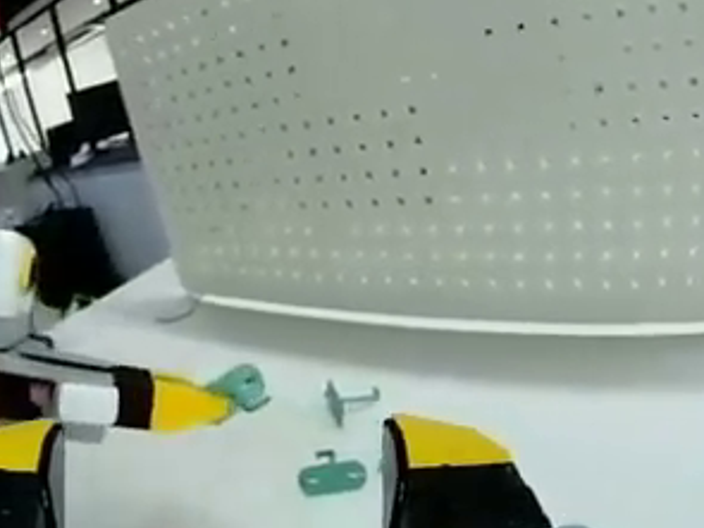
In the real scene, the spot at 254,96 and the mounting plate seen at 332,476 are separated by 0.340m, point to point.
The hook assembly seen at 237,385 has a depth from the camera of 0.283m.
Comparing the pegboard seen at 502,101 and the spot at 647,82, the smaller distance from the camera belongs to the spot at 647,82.
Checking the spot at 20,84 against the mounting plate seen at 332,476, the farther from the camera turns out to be the spot at 20,84.
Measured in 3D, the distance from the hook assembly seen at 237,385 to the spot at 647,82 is 0.343m.
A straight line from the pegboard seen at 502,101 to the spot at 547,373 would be 0.214m long.
